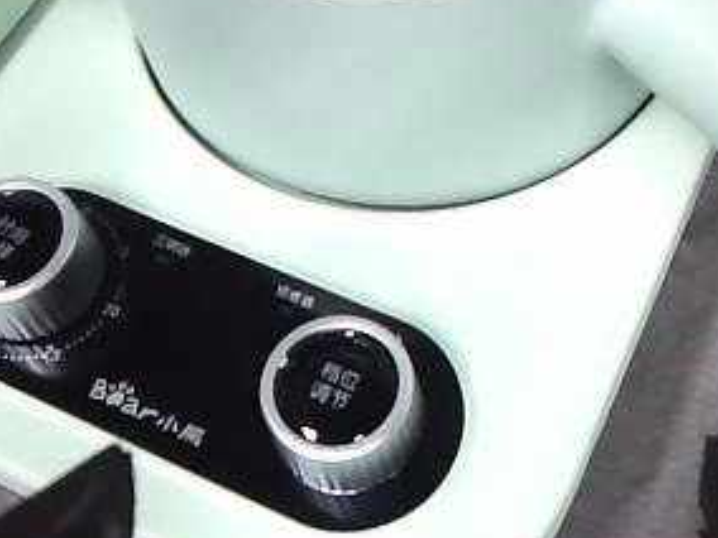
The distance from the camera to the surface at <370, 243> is 27.7 centimeters.
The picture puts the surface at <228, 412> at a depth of 25.9 centimeters.
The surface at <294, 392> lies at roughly 24.1 centimeters from the camera.
